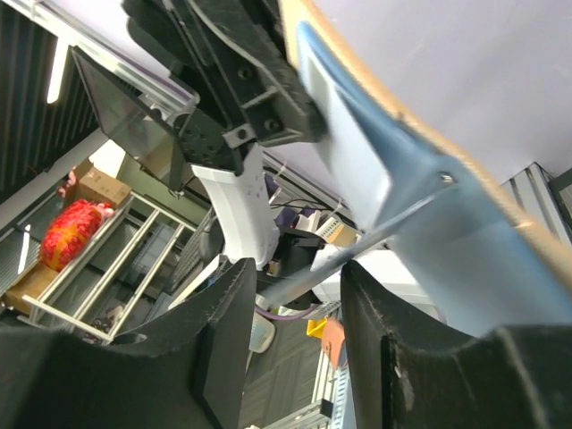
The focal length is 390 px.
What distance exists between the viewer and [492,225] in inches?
4.06

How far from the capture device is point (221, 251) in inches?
25.13

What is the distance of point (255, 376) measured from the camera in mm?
3528

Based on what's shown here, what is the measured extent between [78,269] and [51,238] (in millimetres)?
380

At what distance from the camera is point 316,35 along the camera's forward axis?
114mm

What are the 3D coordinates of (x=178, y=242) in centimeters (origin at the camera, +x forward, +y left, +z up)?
(429.3, 117.4, -31.0)

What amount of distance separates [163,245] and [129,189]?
2.230 feet

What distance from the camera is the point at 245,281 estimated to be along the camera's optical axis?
0.395 feet

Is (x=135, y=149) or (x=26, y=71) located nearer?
(x=135, y=149)

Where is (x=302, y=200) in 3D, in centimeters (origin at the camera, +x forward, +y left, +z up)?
(75.6, -3.3, 2.7)

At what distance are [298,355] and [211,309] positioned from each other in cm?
306.7

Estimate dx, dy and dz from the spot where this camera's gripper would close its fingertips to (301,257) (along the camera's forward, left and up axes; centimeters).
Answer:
(35.4, -1.7, -3.6)

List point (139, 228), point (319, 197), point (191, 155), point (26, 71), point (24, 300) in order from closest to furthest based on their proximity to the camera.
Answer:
point (191, 155) < point (319, 197) < point (26, 71) < point (24, 300) < point (139, 228)

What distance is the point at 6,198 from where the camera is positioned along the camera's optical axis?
373.2 centimetres

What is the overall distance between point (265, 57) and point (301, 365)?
2919 millimetres

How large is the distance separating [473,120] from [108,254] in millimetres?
3976

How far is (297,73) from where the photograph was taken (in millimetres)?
150

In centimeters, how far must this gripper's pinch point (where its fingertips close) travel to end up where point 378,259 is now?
32.0

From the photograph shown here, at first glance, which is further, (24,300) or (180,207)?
(180,207)

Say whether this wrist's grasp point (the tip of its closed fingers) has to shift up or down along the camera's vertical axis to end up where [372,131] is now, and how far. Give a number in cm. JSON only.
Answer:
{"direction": "up", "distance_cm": 4.5}

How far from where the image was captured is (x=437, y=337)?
71 mm

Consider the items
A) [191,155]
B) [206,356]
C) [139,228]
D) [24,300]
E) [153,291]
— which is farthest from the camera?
[139,228]

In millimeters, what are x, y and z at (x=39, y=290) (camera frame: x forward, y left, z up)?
(3400, 2121, -653)

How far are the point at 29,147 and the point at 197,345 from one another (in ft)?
14.098

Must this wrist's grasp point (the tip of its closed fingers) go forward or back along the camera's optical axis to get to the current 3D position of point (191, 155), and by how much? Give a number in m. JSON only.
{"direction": "forward", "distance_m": 0.203}

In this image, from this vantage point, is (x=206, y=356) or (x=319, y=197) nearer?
(x=206, y=356)

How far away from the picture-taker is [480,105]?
1.942ft
